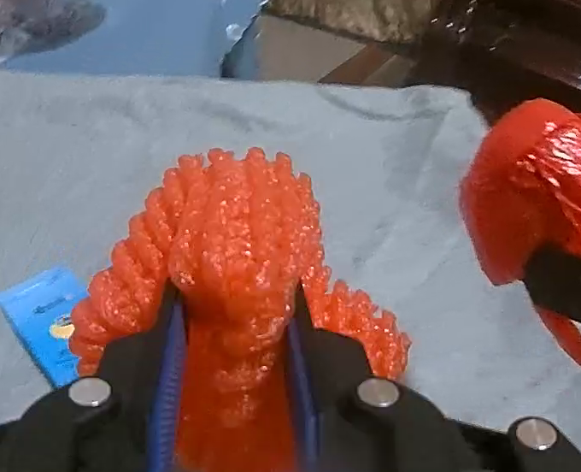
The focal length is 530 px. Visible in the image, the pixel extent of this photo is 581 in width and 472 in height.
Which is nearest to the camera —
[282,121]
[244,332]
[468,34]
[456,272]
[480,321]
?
[244,332]

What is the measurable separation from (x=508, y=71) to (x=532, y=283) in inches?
45.46

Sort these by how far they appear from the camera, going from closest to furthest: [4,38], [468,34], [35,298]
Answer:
[35,298] → [4,38] → [468,34]

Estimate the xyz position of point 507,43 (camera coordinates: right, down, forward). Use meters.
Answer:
(0.574, -0.476, 1.212)

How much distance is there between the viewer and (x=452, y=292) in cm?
31.1

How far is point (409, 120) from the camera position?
429mm

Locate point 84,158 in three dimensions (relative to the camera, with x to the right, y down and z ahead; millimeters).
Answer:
(-152, -55, 364)

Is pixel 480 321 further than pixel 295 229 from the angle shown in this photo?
Yes

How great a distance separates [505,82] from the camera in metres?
1.15

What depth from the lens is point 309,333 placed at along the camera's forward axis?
3.94 inches

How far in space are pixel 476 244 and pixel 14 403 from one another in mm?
212

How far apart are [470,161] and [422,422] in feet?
1.11

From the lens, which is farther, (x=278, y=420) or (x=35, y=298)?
(x=35, y=298)

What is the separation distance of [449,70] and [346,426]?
50.09 inches

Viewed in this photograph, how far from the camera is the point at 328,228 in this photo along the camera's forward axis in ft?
1.12

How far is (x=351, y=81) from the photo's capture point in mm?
1735

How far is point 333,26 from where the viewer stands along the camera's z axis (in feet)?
7.04

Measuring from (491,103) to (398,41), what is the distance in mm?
1000

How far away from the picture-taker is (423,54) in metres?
1.23

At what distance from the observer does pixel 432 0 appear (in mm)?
1910

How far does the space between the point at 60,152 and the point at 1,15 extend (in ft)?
0.79

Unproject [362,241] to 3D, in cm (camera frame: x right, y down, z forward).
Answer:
(4.7, 0.4, 33.8)

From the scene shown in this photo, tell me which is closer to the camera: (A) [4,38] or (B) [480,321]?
(B) [480,321]
